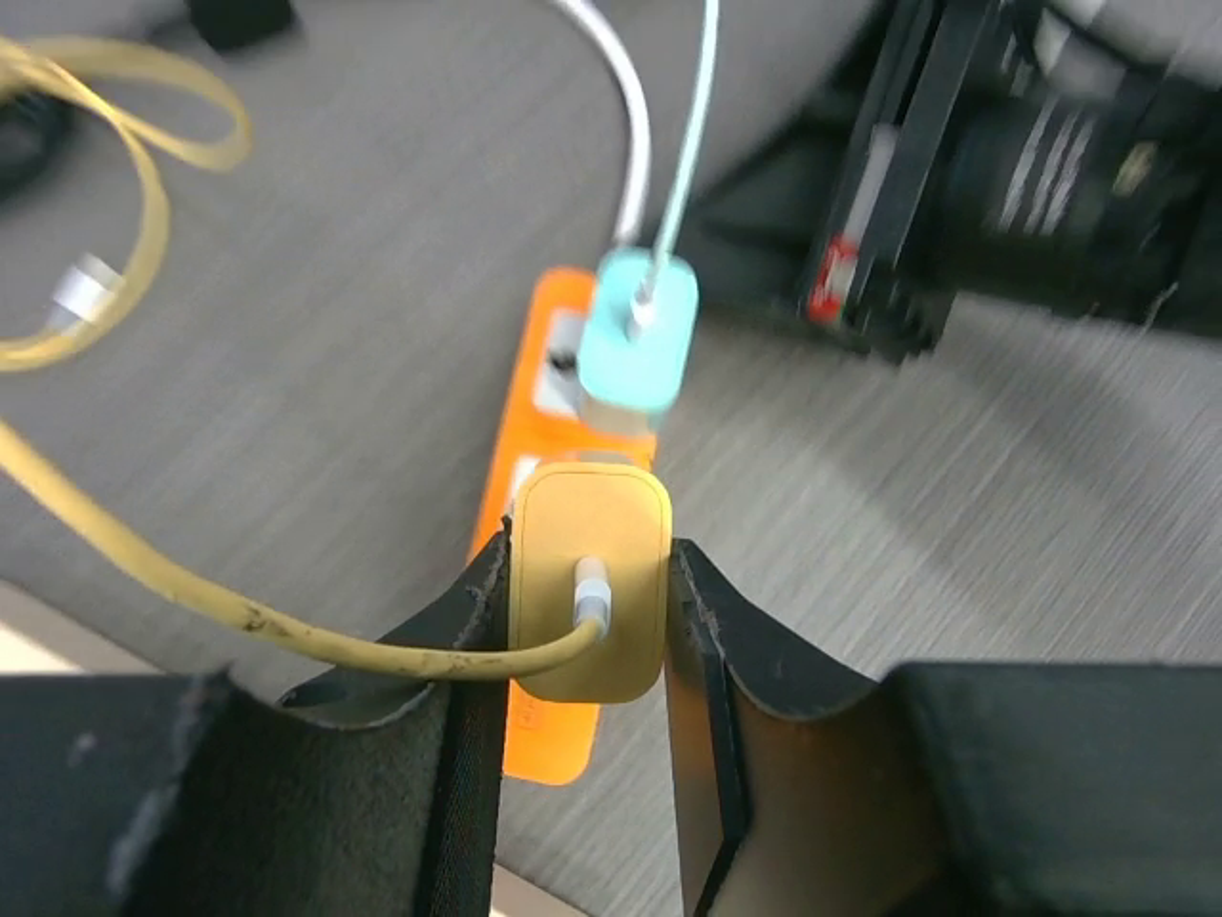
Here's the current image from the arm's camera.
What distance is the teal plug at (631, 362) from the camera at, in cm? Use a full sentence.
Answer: In this image, the depth of the teal plug at (631, 362) is roughly 19.8 cm.
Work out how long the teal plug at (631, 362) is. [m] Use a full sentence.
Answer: In real life, the teal plug at (631, 362) is about 0.045 m long.
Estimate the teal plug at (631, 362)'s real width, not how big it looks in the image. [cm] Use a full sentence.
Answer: The real width of the teal plug at (631, 362) is roughly 2.8 cm.
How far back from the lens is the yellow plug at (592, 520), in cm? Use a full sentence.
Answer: Relative to the camera, the yellow plug at (592, 520) sits at a depth of 13.1 cm.
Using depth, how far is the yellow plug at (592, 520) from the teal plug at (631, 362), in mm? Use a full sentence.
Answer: The direct distance between the yellow plug at (592, 520) and the teal plug at (631, 362) works out to 77 mm.
